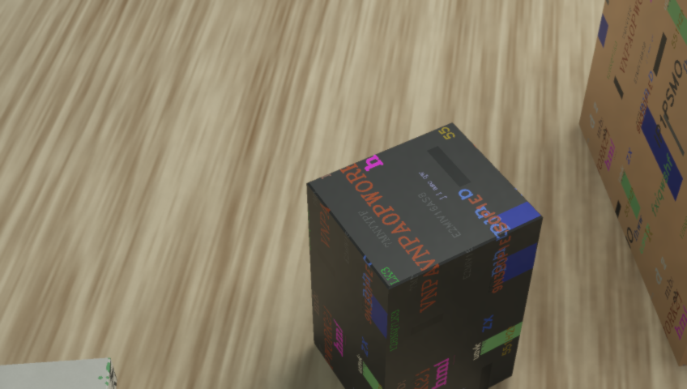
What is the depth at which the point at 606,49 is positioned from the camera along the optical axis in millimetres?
584

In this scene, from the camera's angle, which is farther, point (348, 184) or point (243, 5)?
point (243, 5)

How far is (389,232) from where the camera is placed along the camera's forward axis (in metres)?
0.431

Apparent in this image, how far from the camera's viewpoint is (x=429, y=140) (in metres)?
0.467

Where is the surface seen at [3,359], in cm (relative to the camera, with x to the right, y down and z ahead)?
(-17.1, 8.3, 53.2)

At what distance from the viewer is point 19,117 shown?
655mm

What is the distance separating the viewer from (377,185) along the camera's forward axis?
1.472ft

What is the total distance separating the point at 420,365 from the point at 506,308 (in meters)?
0.046

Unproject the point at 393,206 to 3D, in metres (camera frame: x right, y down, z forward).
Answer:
(0.021, 0.005, 0.441)

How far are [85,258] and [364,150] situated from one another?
17.4 centimetres

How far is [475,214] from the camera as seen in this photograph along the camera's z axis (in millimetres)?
437

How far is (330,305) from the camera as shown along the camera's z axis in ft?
1.595

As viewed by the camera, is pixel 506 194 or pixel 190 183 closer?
pixel 506 194

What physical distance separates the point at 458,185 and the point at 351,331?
84 mm

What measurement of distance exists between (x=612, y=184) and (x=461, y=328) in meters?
0.179

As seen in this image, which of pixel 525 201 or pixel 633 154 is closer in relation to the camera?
pixel 525 201

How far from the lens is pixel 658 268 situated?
54.0 cm
